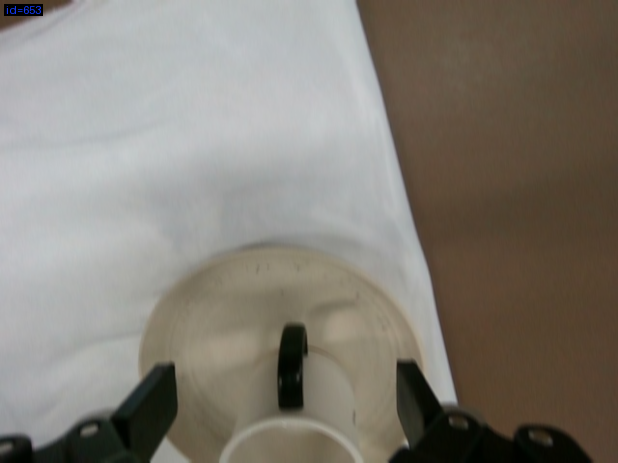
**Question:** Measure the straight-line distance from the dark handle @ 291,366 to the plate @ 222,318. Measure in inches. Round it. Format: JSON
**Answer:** {"estimate_in": 4}

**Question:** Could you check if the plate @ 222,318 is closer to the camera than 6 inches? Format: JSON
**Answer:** {"estimate": false}

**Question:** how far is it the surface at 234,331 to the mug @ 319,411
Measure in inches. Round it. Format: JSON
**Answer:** {"estimate_in": 4}

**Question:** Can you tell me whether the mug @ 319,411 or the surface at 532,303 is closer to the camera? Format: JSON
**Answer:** {"estimate": "mug @ 319,411"}

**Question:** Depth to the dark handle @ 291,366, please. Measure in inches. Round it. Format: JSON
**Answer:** {"estimate_in": 9}

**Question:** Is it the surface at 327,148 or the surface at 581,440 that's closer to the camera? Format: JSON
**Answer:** {"estimate": "surface at 327,148"}

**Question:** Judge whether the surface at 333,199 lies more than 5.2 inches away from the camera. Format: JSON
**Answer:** {"estimate": true}

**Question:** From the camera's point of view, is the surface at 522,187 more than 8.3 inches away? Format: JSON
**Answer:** {"estimate": true}

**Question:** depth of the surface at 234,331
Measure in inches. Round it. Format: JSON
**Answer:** {"estimate_in": 12}

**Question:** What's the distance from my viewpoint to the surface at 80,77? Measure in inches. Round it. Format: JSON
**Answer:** {"estimate_in": 10}

